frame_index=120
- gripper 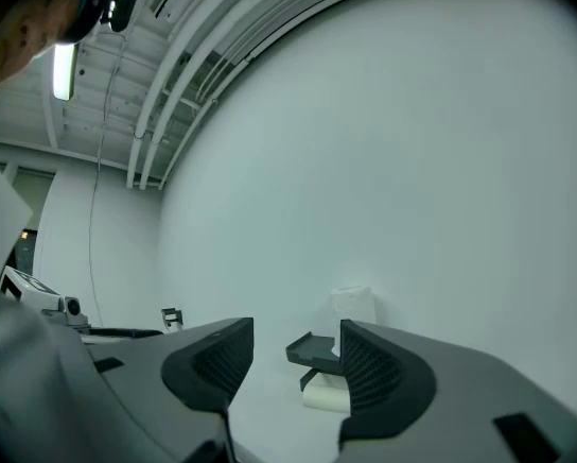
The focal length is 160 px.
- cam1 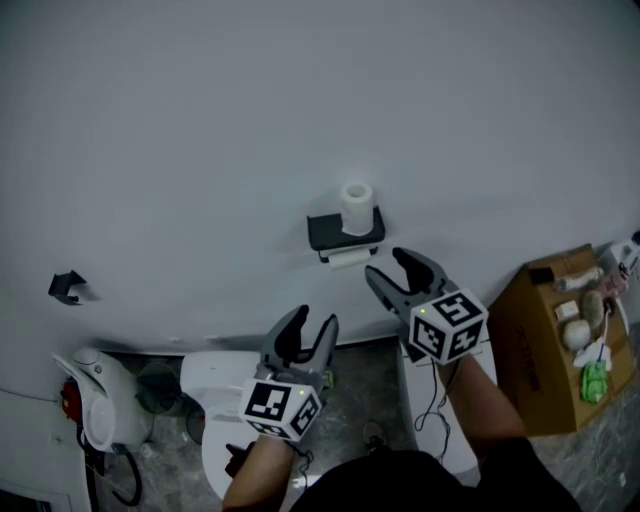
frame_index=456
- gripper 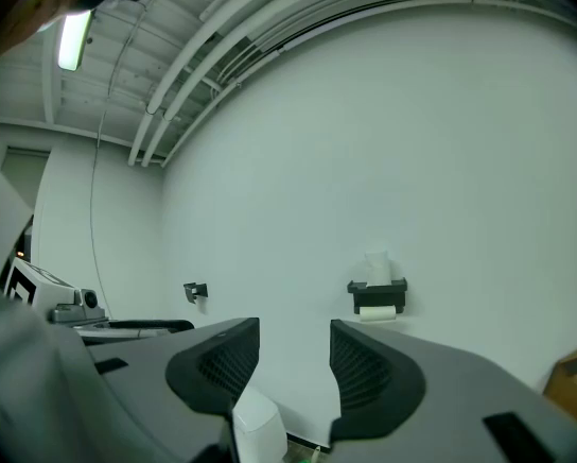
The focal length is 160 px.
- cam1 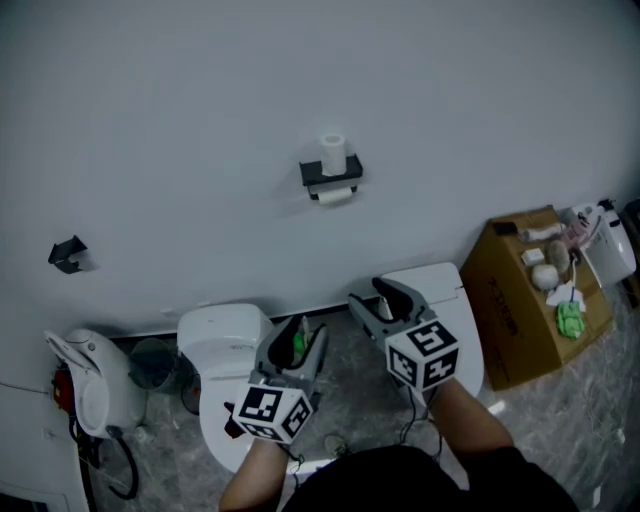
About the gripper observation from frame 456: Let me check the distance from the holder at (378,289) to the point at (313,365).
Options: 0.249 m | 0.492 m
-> 0.492 m
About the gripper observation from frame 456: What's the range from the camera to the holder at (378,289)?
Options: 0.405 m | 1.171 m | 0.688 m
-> 0.405 m
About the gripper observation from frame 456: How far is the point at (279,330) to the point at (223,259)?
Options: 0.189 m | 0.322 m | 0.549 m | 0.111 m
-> 0.549 m
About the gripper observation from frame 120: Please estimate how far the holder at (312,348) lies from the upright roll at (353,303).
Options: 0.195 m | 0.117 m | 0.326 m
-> 0.117 m
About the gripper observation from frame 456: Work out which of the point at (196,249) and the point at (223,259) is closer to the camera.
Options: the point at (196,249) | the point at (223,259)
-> the point at (223,259)
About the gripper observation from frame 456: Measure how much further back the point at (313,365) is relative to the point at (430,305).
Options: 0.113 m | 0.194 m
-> 0.194 m
